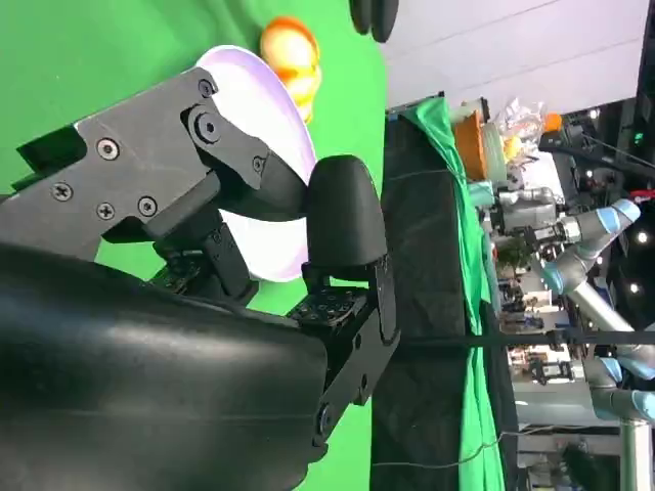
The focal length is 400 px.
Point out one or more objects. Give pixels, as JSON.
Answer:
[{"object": "plate", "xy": [243, 79]}]

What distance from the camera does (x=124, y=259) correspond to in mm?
263

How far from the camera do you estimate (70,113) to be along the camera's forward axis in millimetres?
235

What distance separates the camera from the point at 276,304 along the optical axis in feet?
1.281

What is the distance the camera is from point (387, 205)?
1208 mm
